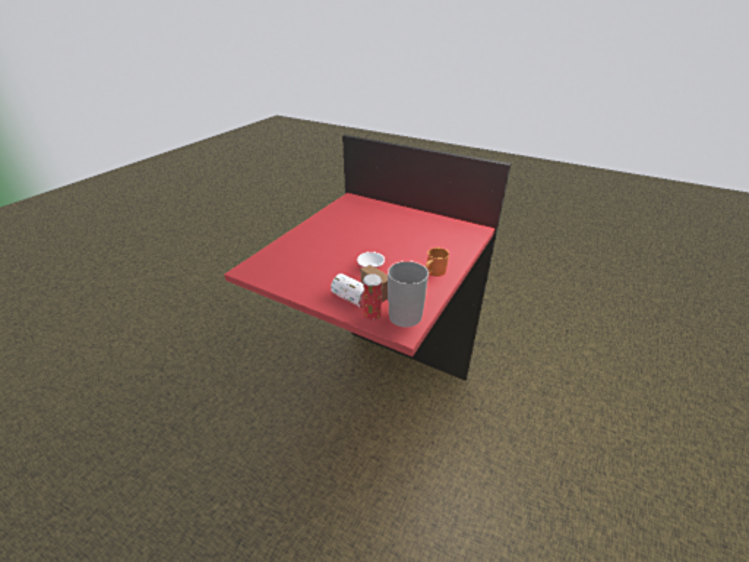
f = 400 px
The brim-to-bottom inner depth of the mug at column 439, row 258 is 7 cm.
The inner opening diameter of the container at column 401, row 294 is 11 cm.
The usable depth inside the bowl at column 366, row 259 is 3 cm.
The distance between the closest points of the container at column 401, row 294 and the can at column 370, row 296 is 2 cm.
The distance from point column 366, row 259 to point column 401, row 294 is 37 cm.
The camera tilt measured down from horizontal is 36°.
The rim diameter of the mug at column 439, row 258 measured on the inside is 7 cm.
